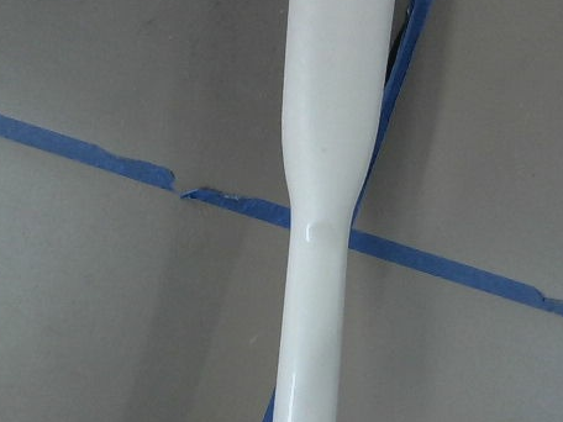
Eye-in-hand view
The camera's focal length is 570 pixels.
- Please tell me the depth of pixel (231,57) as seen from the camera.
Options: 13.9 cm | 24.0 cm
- 24.0 cm
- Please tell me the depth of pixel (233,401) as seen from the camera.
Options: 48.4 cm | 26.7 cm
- 26.7 cm
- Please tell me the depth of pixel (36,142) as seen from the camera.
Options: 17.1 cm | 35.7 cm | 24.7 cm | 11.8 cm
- 24.7 cm
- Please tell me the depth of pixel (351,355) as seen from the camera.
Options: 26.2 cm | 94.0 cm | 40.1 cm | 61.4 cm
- 26.2 cm
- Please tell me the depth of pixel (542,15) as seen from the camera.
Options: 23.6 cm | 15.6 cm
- 23.6 cm
